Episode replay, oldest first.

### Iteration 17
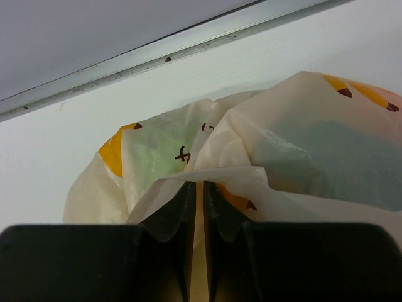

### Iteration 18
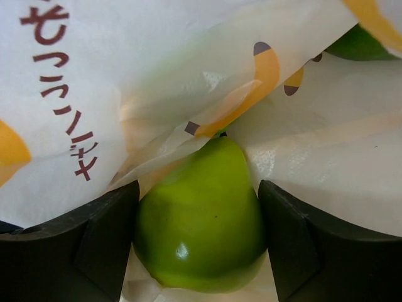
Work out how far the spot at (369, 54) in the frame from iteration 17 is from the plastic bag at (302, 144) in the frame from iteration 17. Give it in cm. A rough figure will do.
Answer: Just about 10 cm.
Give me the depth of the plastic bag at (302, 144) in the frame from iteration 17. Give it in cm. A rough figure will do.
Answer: About 15 cm.
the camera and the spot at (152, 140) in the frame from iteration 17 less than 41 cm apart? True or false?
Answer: True.
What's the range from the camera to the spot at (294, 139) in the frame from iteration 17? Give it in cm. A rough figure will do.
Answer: Roughly 15 cm.
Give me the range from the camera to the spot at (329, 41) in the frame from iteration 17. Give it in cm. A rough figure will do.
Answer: Roughly 20 cm.
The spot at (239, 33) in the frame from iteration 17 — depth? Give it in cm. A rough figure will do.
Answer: It's 24 cm away.
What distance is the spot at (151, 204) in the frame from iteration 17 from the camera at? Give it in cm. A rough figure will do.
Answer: I'd say 13 cm.
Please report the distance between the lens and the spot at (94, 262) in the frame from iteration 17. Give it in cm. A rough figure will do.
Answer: Maybe 3 cm.
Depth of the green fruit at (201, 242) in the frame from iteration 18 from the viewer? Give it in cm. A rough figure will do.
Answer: Close to 11 cm.
